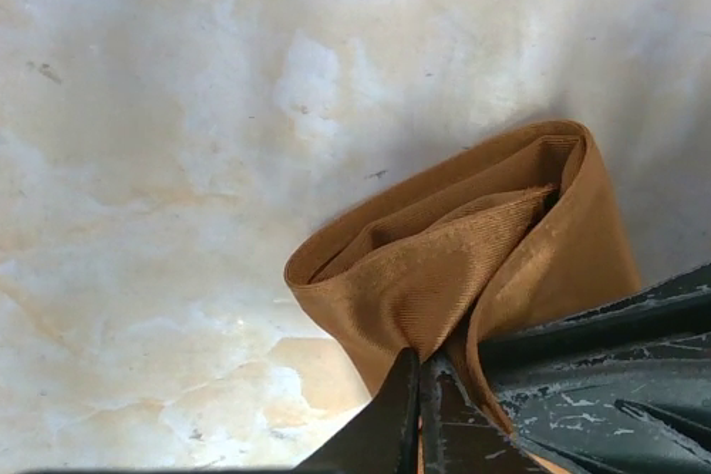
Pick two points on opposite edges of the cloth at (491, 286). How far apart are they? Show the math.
Real size ≈ 7.5 cm
Edges: (353, 361), (619, 219)
Size in the image = sqrt((619 - 353)^2 + (361 - 219)^2) = 302 px
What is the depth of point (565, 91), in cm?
15.8
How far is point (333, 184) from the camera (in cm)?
15.3
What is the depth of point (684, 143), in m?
0.17
